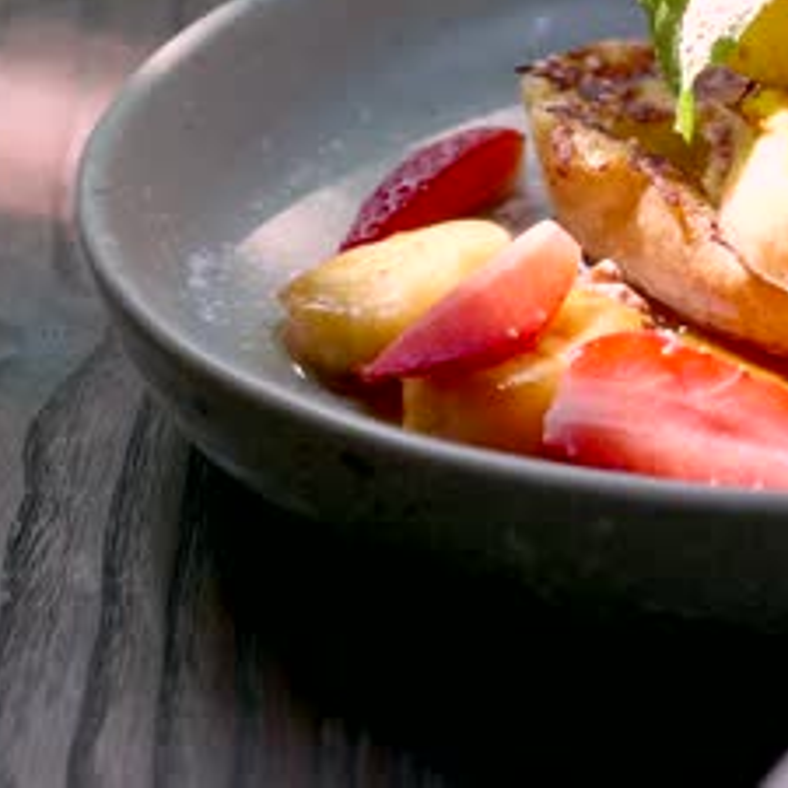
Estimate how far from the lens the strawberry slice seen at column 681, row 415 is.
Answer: Somewhere near 51.7 centimetres.
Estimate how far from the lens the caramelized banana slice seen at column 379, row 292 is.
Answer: Somewhere near 55.8 centimetres.
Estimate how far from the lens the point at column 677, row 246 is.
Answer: Somewhere near 57.3 centimetres.
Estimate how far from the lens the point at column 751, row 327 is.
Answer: Somewhere near 56.7 centimetres.
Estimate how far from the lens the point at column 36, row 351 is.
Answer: Somewhere near 58.4 centimetres.
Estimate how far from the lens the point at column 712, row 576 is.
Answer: Somewhere near 47.8 centimetres.
